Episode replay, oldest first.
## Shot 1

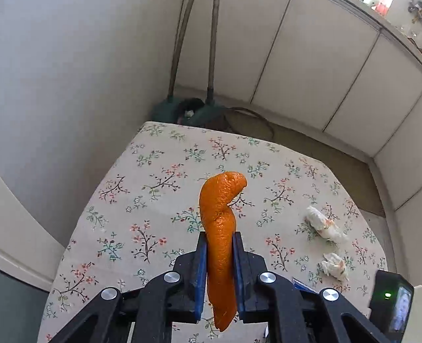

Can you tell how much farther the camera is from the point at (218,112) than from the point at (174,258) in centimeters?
53.7 centimetres.

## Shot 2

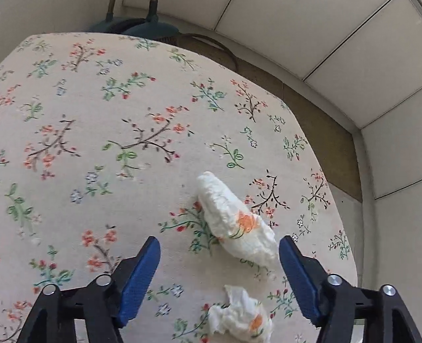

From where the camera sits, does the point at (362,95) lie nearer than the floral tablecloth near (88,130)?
No.

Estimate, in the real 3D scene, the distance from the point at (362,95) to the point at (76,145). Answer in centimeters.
94.4 centimetres.

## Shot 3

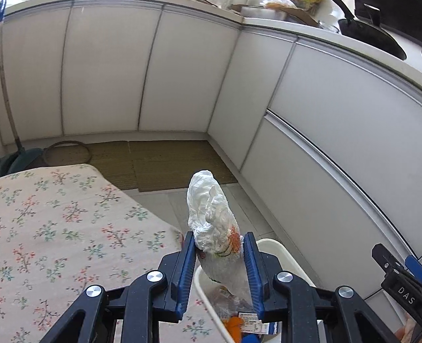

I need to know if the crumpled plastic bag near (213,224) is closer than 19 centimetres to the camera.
Yes.

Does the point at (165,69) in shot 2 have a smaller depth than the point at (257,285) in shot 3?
No.

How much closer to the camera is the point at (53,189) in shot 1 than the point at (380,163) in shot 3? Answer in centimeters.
5.6 centimetres.

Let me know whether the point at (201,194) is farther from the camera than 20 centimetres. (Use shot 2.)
No.

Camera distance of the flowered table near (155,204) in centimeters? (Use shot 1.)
29.7 centimetres.

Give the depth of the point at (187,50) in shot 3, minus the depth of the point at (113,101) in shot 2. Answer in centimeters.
66.8 centimetres.

